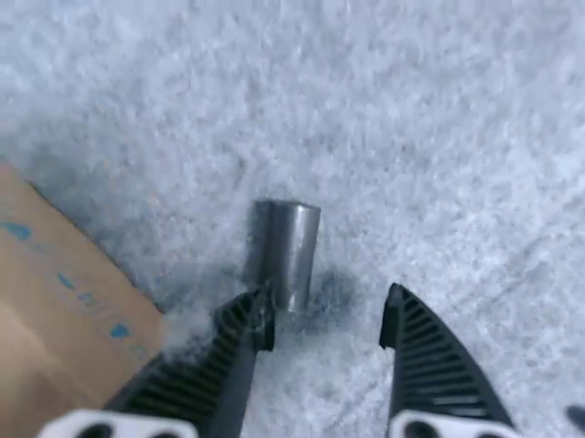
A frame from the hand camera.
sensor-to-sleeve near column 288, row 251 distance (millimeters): 139
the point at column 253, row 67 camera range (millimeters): 150
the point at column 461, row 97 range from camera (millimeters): 138
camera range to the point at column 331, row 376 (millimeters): 152
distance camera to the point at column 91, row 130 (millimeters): 162
